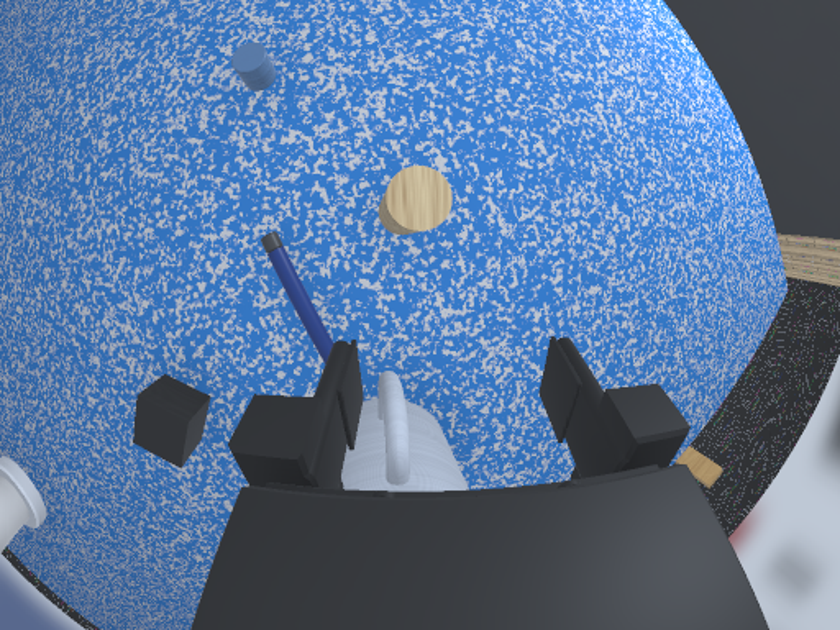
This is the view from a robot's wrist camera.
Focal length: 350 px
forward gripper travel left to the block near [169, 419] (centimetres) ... 2.7
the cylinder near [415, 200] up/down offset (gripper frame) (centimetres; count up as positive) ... 4.3
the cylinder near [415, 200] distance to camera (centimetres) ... 14.1
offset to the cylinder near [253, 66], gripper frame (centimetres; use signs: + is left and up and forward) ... 10.2, 12.0, 10.0
